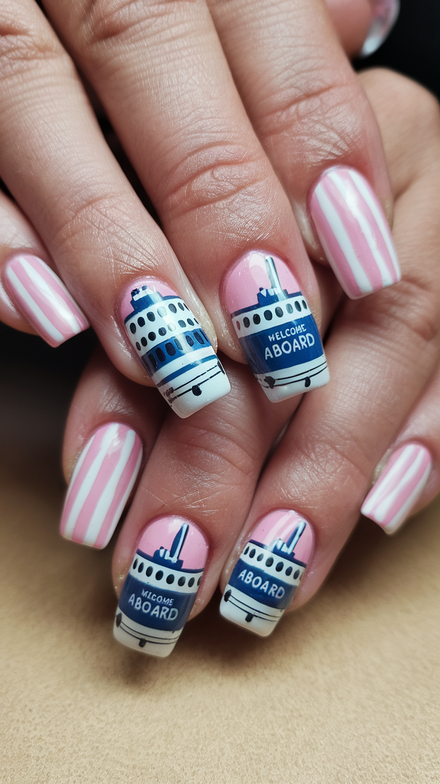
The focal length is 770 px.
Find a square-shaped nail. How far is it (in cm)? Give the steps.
Location: (274, 326)
Edge pixels: (246, 254), (301, 392)
Size in pixels = sqrt((301 - 246)^2 + (392 - 254)^2) = 149 px
Actual size ≈ 1.8 cm
Depth = focal length * actual size / size in pixels = 770 * 1.8 / 149 = 9.3 cm
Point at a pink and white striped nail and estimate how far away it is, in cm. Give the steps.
Location: (354, 232)
Edge pixels: (330, 170), (376, 290)
Size in pixels = sqrt((376 - 330)^2 + (290 - 170)^2) = 129 px
Actual size ≈ 1.6 cm
Depth = focal length * actual size / size in pixels = 770 * 1.6 / 129 = 9.6 cm
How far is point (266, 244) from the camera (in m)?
0.092
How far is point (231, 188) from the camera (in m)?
0.092
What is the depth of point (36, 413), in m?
0.117
